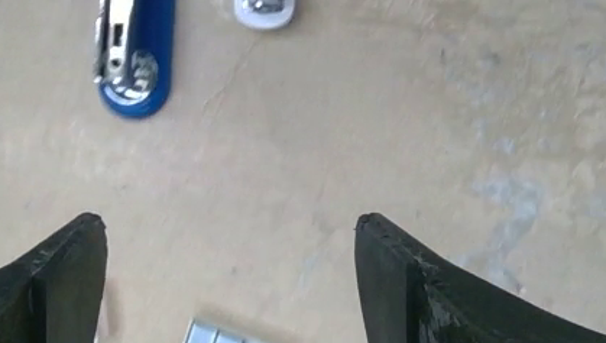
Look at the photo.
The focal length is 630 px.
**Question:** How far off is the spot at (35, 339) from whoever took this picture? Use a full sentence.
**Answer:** The distance between the lens and the spot at (35, 339) is 9.4 centimetres.

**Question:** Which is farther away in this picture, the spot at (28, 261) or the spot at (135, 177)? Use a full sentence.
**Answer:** Comparing the spot at (28, 261) with the spot at (135, 177), the object at greater depth is the spot at (135, 177).

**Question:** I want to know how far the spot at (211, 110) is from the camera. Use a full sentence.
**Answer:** The depth of the spot at (211, 110) is 31.5 centimetres.

